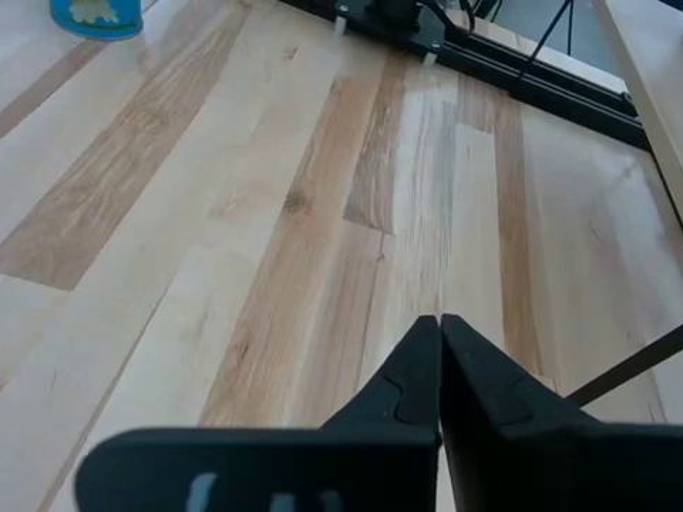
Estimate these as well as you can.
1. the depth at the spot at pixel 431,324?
Somewhere near 0.096m.
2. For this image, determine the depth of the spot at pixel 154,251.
Looks like 0.297m.
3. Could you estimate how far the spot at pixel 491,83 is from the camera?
Maybe 0.537m.
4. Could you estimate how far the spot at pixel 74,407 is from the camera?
About 0.235m from the camera.
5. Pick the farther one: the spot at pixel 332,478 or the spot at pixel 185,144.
The spot at pixel 185,144, it's more distant.
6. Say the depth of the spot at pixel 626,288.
0.385m, roughly.
